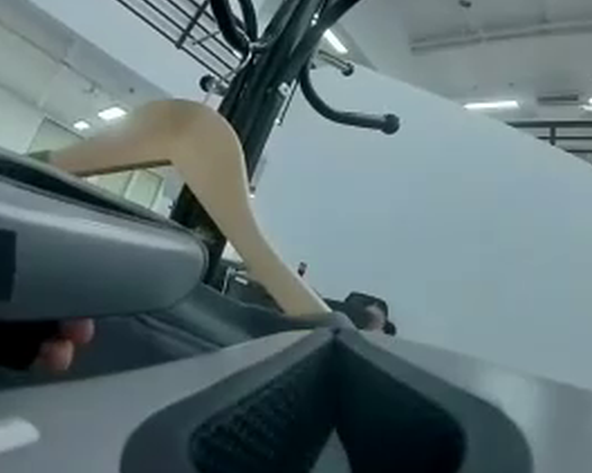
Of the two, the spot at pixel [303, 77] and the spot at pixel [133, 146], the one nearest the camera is the spot at pixel [133, 146].
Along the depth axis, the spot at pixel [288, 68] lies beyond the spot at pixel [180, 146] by 5.8 cm.
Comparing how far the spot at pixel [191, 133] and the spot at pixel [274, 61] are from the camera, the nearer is the spot at pixel [191, 133].
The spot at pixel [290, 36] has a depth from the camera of 27.0 cm.
